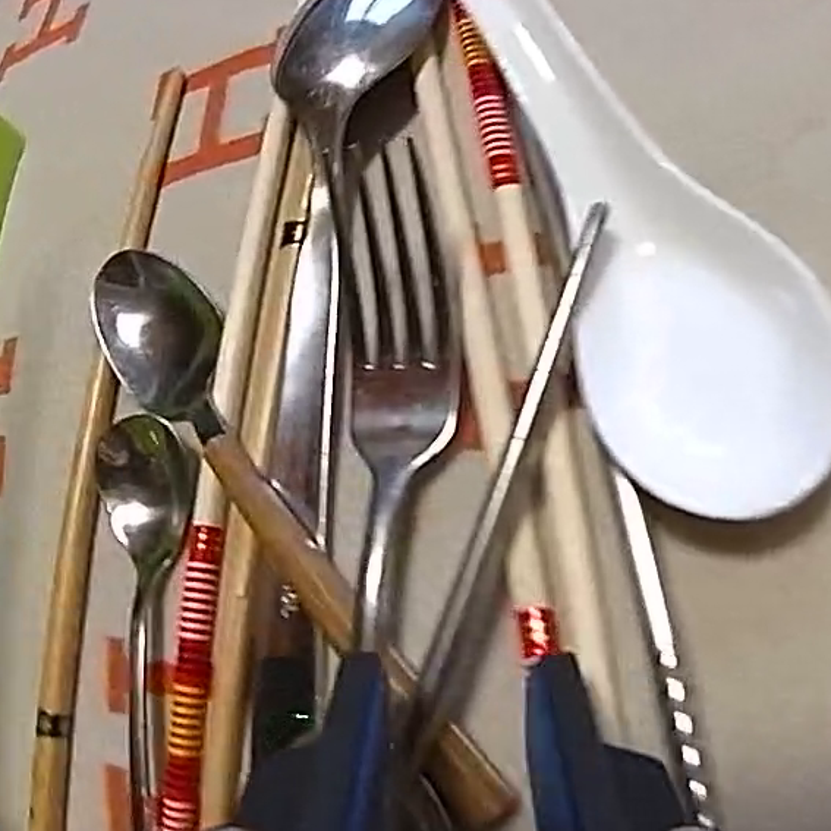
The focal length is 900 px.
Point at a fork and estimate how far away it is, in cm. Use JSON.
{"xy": [397, 312], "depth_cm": 16.6}
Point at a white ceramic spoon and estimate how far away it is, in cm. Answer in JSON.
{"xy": [708, 345], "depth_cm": 13.6}
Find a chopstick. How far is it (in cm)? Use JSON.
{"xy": [72, 563], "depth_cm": 18.9}
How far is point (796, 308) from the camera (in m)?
0.129
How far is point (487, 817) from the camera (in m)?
0.136
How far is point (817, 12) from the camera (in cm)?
15.1
